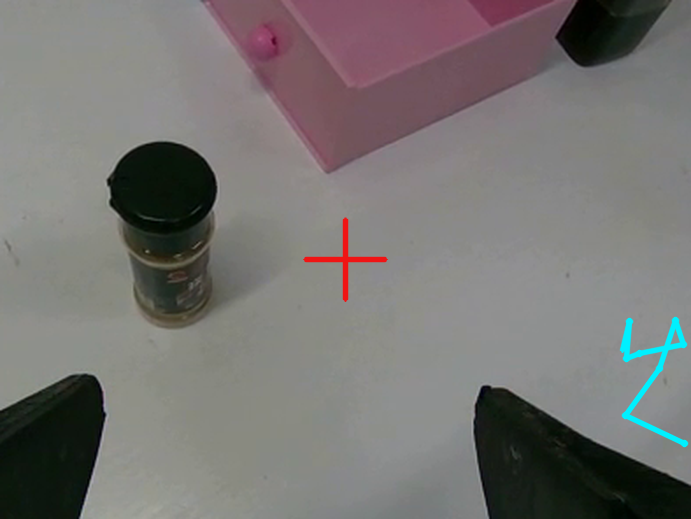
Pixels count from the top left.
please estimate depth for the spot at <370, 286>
37.6 cm
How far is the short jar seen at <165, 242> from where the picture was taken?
26.8 cm
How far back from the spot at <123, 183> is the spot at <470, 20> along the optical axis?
22.0 cm
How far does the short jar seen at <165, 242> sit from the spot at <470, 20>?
30.5 cm
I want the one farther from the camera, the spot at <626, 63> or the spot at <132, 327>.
The spot at <626, 63>
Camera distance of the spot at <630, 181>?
44.6 cm
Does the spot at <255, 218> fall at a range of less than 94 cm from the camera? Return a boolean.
True
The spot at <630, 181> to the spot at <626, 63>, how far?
9.9 cm
